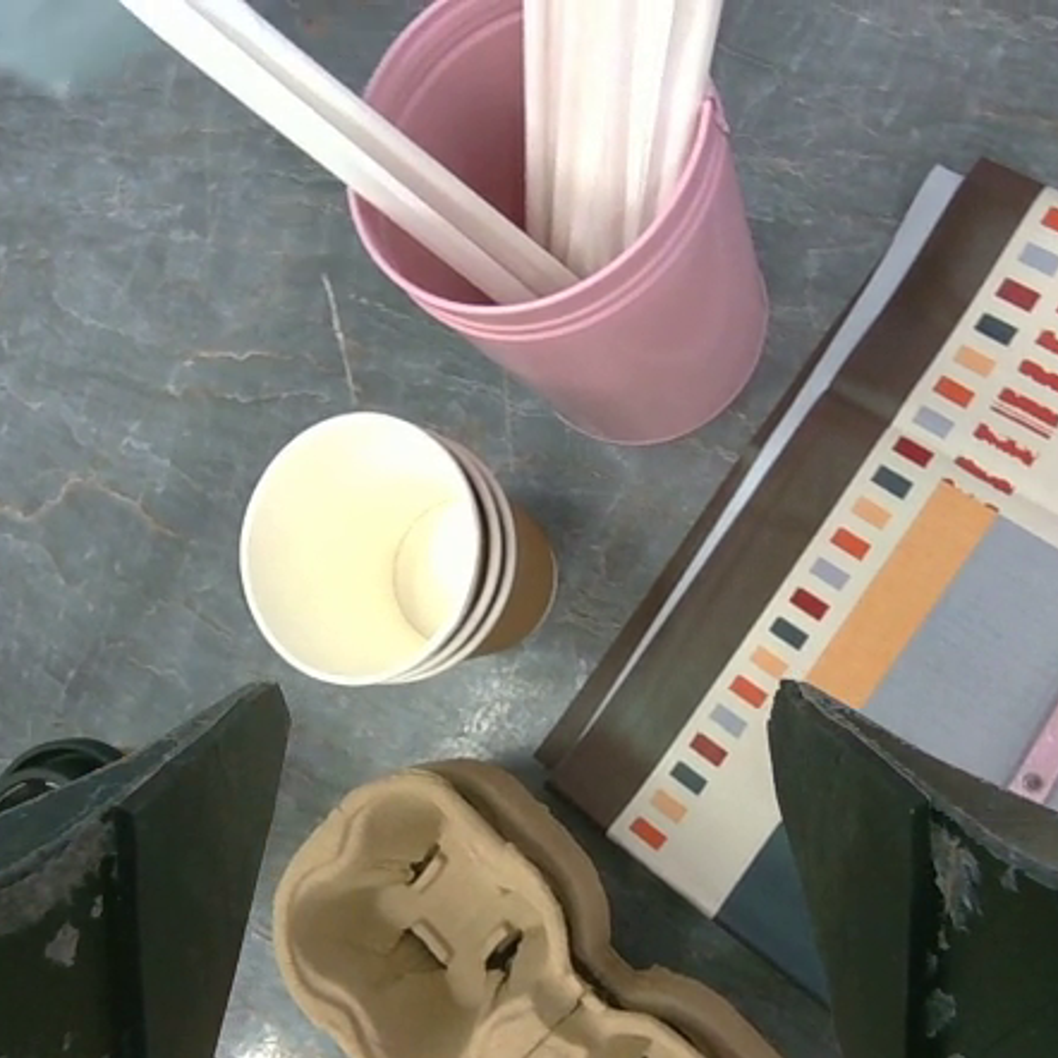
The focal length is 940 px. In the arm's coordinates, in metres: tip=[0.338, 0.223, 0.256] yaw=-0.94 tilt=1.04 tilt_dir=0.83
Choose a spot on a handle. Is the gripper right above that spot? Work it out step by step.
Handle: at (1035, 779)
Where the gripper would land: (724, 710)
Error right in the picture: about 0.111 m
Error up in the picture: about -0.025 m
Picture right, in the arm's axes = (cos(yaw), sin(yaw)) = (cos(-0.94), sin(-0.94)) = (0.590, -0.808)
Picture up, in the arm's axes = (-sin(yaw), cos(yaw)) = (0.808, 0.590)
Move = error right * picture right + error up * picture up = 0.111 * (0.590, -0.808) + (-0.025) * (0.808, 0.590) = (0.045, -0.104) m
Target = tip + move = (0.338, 0.223) + (0.045, -0.104) = (0.383, 0.119) m
Length of the move = sqrt(0.045^2 + (-0.104)^2) = 0.113 m
Lined up (within 0.02 m)? 0.113 >= 0.02, so no
